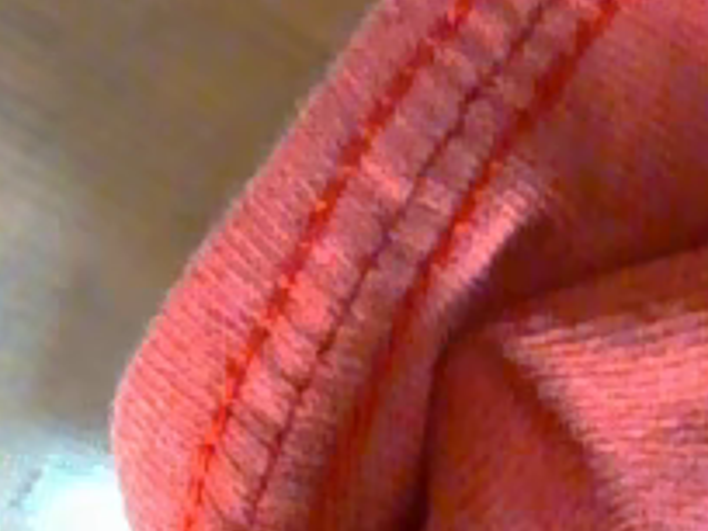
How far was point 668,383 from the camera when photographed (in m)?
0.095

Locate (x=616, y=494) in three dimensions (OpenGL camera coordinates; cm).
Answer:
(2.2, -1.9, -9.7)

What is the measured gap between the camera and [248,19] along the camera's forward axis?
0.283ft

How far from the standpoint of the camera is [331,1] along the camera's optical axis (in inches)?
3.40

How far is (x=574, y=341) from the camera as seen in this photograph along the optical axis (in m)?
0.095

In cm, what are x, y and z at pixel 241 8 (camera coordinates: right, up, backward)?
(-0.9, 2.0, -8.6)

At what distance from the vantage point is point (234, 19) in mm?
86

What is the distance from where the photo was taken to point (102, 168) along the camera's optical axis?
92mm

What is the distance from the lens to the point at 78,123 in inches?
3.51

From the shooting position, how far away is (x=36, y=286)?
9.8cm

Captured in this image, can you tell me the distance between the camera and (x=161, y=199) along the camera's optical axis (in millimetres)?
95
